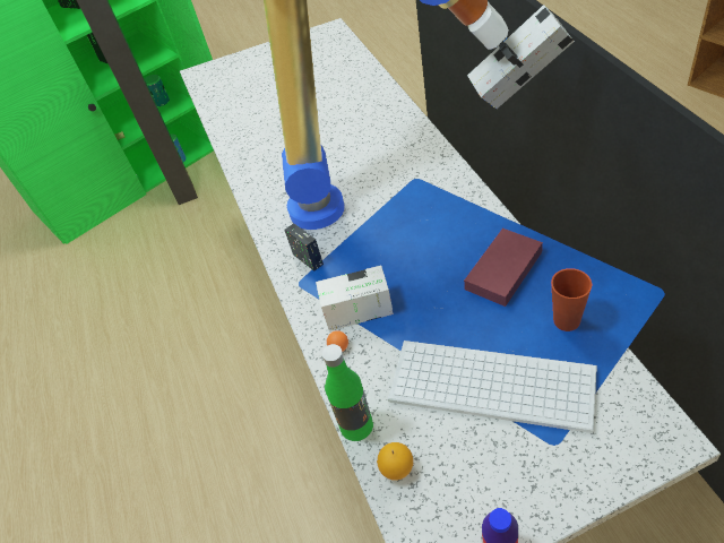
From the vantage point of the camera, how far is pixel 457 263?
4.555ft

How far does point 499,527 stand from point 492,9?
93.6cm

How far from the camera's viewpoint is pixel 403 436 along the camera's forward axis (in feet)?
3.759

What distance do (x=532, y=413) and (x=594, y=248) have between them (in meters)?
0.761

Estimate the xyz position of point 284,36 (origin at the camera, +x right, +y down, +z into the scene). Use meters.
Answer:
(-0.139, -0.424, 1.201)

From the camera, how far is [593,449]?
3.516 feet

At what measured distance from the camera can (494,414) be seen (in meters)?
1.128

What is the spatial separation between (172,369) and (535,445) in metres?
1.405

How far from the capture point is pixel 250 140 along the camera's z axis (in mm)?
1791

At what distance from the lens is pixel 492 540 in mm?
920

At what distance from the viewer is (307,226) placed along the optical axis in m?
1.516

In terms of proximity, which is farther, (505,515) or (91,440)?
(91,440)

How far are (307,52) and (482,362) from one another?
663 millimetres

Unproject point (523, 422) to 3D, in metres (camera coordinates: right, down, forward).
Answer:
(0.278, 0.261, 1.121)

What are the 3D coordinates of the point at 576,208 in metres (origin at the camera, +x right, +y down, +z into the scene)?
(0.577, -0.169, 1.741)

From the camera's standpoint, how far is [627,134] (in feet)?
4.591

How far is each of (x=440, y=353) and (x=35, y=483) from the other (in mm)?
1404

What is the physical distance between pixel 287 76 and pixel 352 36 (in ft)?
2.966

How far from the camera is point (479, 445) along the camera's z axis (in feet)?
3.645
